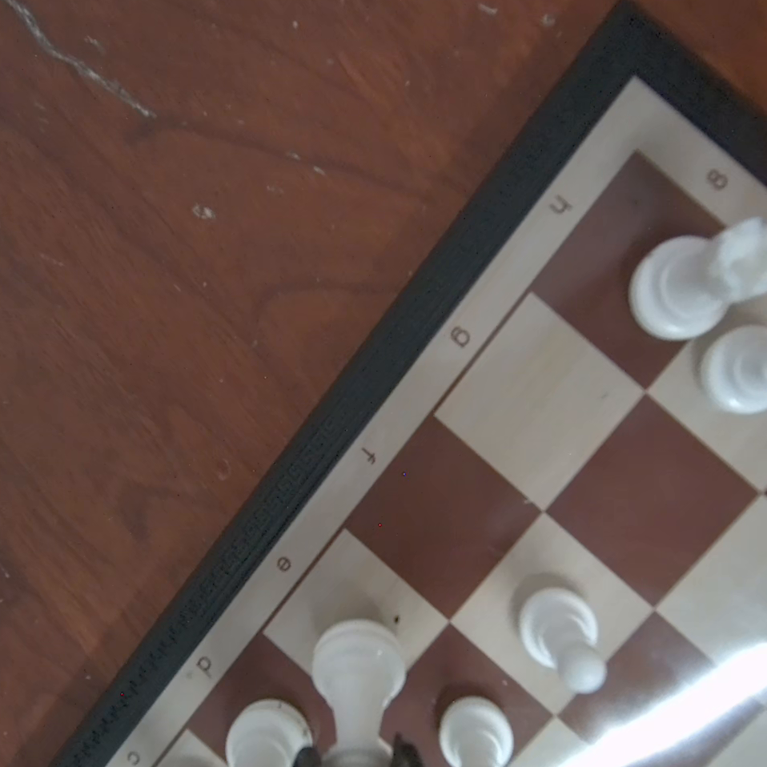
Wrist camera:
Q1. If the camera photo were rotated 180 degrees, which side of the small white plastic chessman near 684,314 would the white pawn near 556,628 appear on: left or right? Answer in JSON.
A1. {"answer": "right"}

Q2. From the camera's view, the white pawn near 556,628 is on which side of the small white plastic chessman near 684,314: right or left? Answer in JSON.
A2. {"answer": "left"}

